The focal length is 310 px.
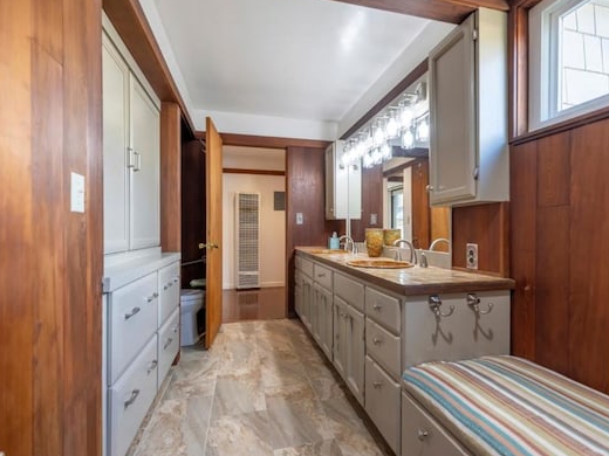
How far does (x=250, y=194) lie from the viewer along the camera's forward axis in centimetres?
557

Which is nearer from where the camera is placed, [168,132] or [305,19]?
[305,19]

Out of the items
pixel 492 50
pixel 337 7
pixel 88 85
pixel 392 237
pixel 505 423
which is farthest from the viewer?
pixel 392 237

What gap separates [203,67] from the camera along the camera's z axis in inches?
104

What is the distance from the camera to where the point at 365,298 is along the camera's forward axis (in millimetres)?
1610

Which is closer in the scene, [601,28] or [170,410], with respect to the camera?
[601,28]

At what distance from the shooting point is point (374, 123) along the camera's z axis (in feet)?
8.99

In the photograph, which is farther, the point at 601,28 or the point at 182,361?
the point at 182,361

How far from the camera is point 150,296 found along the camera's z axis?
5.69ft

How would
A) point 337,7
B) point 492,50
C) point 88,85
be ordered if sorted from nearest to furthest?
1. point 88,85
2. point 492,50
3. point 337,7

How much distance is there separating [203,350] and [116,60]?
223cm

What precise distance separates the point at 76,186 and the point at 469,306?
1.49m

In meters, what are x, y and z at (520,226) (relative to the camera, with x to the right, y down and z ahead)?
(1.01, -0.01, 1.38)

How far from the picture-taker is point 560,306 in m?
1.18

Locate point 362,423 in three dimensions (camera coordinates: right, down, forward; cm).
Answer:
(32, 107, 165)

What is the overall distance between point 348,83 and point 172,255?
2.06 m

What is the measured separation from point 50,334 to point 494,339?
160cm

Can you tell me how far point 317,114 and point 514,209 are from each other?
2587 millimetres

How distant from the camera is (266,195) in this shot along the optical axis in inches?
226

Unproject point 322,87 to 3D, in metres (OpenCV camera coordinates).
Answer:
(0.18, -1.28, 2.89)

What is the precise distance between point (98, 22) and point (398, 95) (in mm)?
1922

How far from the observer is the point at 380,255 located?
2.58 meters

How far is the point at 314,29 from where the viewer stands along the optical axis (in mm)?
2059
